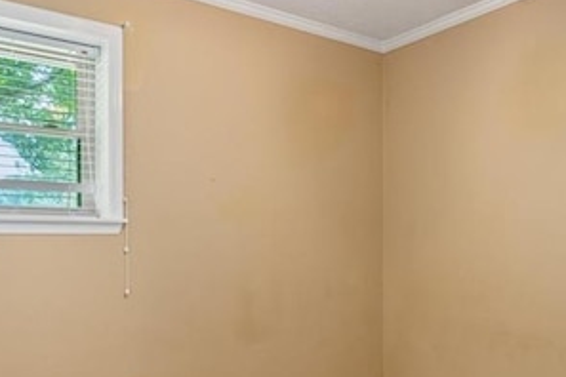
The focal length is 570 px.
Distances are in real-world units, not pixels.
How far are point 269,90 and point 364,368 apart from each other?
75.4 inches

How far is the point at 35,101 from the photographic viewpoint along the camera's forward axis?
112 inches

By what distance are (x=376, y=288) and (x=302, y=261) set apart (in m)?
0.65

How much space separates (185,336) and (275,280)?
63 cm

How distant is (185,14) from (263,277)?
4.94 feet

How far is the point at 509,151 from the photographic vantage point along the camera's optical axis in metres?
3.11

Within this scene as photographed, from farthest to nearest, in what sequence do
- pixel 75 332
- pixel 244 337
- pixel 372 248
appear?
pixel 372 248 → pixel 244 337 → pixel 75 332

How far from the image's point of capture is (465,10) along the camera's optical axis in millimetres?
3396

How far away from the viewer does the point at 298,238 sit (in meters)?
3.53

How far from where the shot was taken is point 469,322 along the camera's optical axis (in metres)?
3.25

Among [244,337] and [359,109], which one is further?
[359,109]

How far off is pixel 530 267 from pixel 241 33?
208 centimetres

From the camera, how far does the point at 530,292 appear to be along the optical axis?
293cm

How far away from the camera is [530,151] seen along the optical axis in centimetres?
300

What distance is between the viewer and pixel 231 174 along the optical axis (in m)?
3.31

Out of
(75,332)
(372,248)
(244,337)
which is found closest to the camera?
(75,332)

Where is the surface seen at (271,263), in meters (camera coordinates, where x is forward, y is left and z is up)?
(3.41, 0.06, -0.46)

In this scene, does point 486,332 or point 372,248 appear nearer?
point 486,332

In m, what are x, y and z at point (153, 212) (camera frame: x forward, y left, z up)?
(3.03, 0.66, -0.13)

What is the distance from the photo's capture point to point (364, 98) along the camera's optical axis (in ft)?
12.9

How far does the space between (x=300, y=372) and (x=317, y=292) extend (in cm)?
51

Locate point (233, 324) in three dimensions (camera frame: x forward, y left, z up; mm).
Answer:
(3235, 273, -780)
